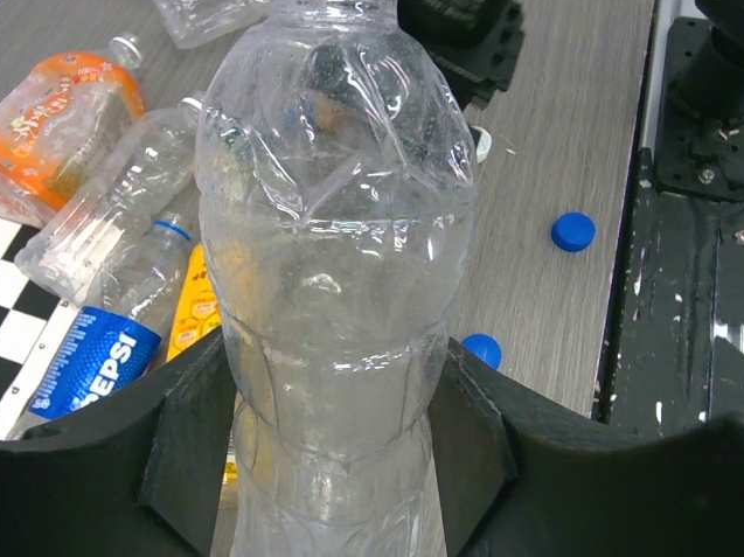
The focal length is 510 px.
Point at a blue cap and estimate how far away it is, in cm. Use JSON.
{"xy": [572, 230], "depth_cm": 38.7}
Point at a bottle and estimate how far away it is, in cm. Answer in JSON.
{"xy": [335, 148], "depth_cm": 8.8}
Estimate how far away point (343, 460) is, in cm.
10.4
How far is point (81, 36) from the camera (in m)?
0.547
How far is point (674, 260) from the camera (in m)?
0.381
